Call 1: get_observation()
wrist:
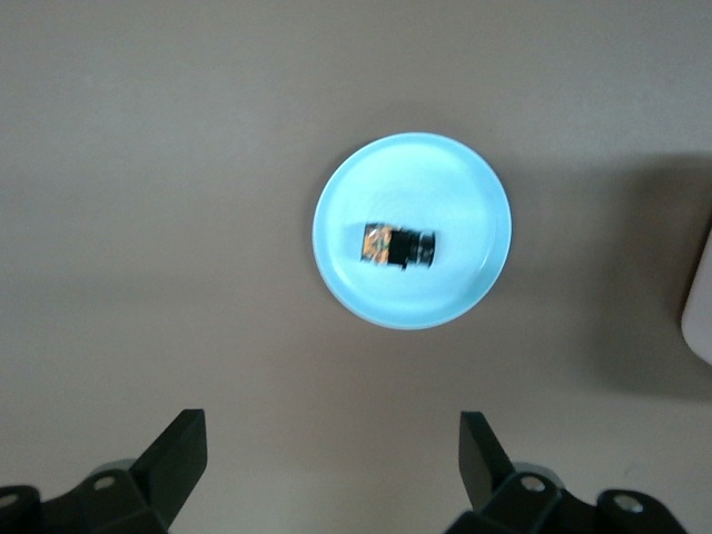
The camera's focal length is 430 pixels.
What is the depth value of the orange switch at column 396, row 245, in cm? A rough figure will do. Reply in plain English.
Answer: It's roughly 39 centimeters from the lens.
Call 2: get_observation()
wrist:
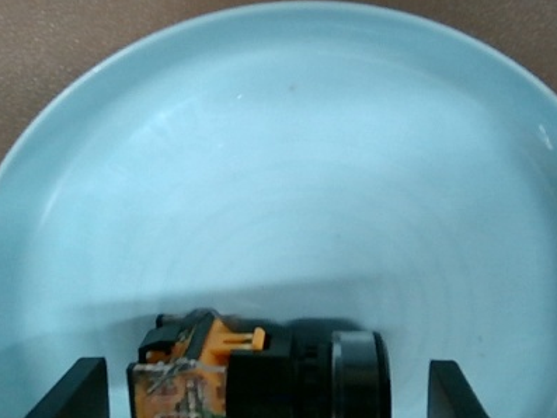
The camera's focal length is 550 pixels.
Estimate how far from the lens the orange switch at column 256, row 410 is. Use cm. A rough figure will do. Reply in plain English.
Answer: I'd say 14 centimeters.
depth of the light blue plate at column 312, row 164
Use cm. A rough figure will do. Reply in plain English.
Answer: Roughly 15 centimeters from the viewpoint.
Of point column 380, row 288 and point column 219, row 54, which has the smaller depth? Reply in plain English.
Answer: Looks like point column 219, row 54.
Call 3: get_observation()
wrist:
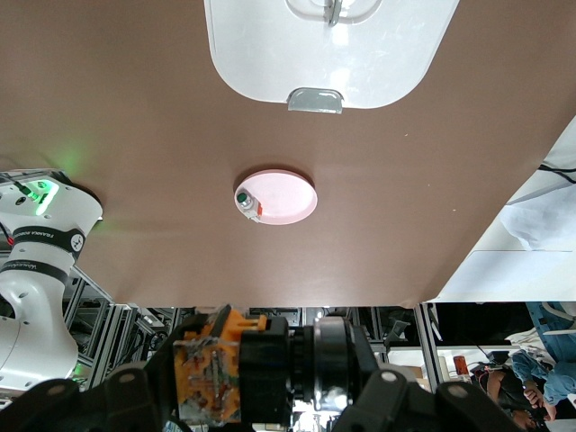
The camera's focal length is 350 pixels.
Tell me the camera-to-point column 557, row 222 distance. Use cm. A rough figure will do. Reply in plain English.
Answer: 85 centimeters or so.
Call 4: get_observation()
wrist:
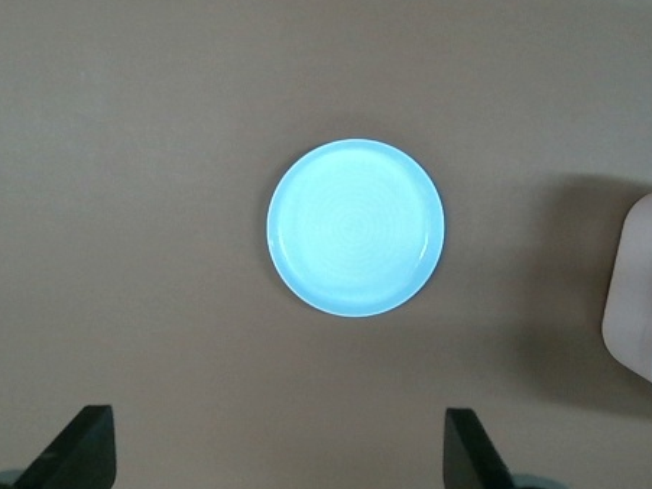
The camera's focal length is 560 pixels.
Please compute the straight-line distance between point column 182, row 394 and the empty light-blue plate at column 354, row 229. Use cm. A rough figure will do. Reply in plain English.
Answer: Approximately 26 centimeters.
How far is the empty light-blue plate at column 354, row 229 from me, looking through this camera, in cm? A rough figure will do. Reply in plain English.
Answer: About 60 centimeters from the camera.
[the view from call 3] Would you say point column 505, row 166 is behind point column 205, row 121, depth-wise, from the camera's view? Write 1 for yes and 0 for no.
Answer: 1
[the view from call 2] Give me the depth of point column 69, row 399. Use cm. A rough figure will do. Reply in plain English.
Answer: Around 13 centimeters.
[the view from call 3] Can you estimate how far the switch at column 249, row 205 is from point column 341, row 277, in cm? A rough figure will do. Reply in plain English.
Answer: Looks like 47 centimeters.
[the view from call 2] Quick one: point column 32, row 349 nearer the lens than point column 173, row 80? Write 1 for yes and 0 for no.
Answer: 0
